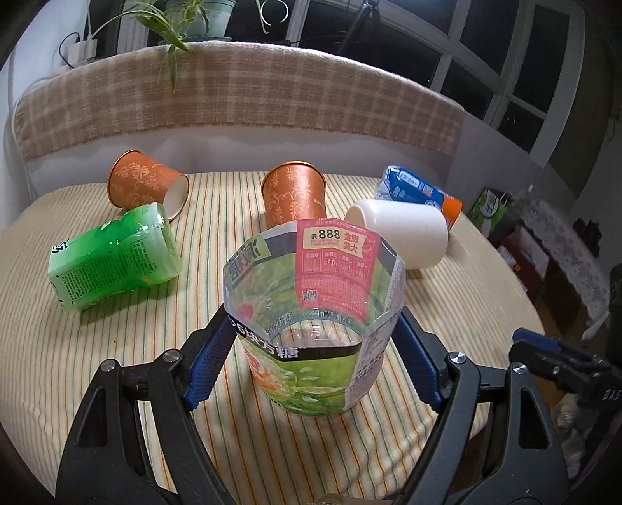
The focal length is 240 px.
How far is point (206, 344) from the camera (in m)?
0.08
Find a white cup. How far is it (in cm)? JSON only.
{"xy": [415, 230], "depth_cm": 21.1}
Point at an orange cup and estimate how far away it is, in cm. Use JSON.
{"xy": [294, 186], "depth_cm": 22.1}
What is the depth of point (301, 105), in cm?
32.8
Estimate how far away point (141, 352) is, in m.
0.13
